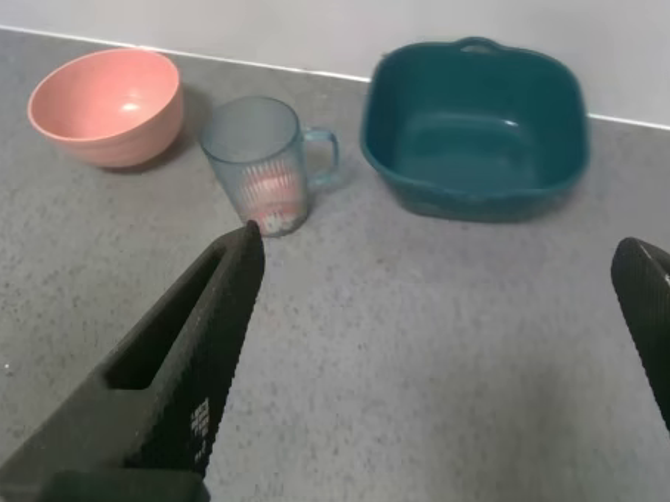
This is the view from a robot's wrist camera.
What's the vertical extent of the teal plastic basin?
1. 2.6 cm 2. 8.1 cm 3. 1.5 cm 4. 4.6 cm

2.

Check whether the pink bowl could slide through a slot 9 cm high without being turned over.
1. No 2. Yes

2.

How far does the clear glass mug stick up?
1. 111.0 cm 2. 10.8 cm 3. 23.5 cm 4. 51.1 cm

2.

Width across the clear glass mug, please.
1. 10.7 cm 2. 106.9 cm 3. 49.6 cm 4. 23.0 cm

1.

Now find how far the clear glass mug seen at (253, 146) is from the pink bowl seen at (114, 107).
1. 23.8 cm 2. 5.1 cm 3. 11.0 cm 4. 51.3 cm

1.

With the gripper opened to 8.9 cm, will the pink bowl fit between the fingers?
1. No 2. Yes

1.

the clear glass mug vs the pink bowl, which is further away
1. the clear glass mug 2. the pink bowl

2.

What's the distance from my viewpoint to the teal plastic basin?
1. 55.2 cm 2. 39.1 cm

1.

